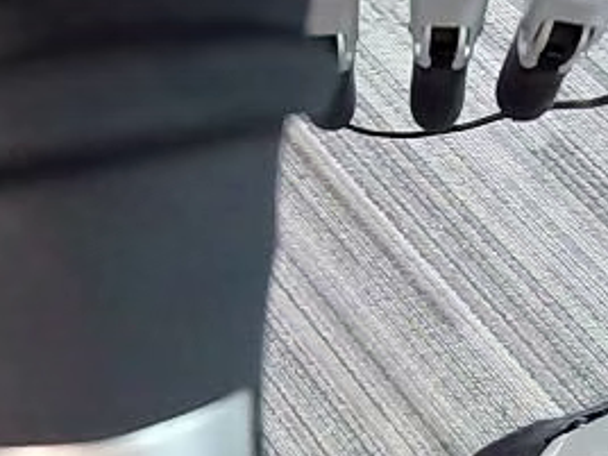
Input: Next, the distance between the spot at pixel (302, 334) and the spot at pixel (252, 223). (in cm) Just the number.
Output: 59.7
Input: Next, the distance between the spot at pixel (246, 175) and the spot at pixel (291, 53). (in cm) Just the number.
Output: 1.2
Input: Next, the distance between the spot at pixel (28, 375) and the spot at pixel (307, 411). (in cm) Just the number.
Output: 56.7
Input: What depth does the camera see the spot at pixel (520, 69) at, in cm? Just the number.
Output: 20.2
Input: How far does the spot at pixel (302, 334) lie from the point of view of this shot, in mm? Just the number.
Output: 653
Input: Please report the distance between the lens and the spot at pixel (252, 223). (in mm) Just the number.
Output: 65
